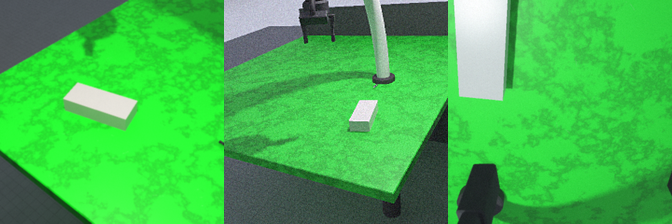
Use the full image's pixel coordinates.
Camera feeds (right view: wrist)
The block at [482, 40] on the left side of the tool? yes
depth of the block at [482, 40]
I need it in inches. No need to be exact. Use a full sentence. In this image, the depth of the block at [482, 40] is roughly 12 inches.
